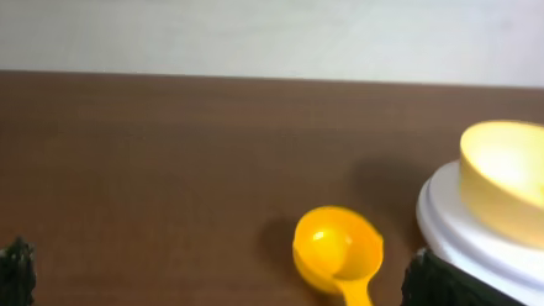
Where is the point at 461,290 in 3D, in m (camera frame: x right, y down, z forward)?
(0.037, 0.027, 0.084)

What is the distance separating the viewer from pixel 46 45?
56.5 cm

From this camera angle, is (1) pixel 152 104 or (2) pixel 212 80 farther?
(2) pixel 212 80

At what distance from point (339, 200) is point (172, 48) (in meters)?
0.351

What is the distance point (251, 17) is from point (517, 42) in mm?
401

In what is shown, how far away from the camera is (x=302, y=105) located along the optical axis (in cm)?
56.1

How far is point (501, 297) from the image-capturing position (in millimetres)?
77

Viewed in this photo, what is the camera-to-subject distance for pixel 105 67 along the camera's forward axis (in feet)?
1.949

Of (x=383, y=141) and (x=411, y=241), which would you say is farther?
(x=383, y=141)

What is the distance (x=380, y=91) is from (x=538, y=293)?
371 mm

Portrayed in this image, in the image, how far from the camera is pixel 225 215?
366mm

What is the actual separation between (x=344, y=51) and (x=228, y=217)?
36.1 cm

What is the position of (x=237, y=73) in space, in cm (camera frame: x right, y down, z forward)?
(-5.5, -12.5, 62.2)

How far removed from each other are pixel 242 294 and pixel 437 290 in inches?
9.02

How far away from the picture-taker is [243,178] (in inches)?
16.30

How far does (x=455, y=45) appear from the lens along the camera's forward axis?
62.5 cm

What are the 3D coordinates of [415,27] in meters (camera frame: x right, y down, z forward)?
(0.208, -0.184, 0.603)

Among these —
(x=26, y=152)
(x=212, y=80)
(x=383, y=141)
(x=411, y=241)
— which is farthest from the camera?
(x=212, y=80)

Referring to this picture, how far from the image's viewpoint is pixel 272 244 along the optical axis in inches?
13.52

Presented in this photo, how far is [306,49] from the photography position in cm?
60.9

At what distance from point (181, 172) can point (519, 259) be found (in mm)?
293

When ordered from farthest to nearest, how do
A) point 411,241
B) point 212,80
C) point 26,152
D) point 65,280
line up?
1. point 212,80
2. point 26,152
3. point 411,241
4. point 65,280

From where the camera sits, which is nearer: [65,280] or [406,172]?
[65,280]
